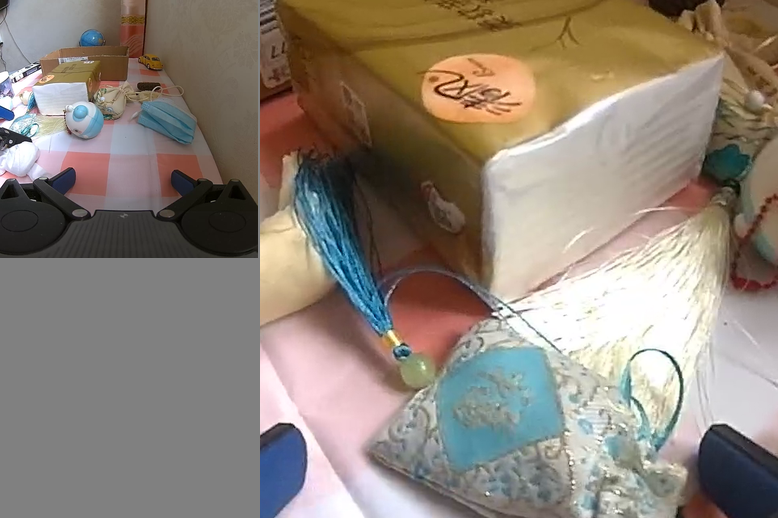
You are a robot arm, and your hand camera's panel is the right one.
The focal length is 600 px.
- Estimate how far the blue-and-white embroidered sachet at (517,439) lies from the blue tassel at (340,246) in the physical scene. In cm, please. Roughly is fine.
= 8
- Estimate how far the gold tissue pack at (502,101) lies from the cream tassel at (655,279) in the physical scene. In cm, please. Roughly is fine.
= 8
- Estimate how far the spot at (584,502) lies from the spot at (274,379) in the physical scene. In cm, please. Roughly is fine.
= 10
- Estimate how far the spot at (543,69) lies from the spot at (336,72) in the physical scene. In cm, please. Roughly is fine.
= 7
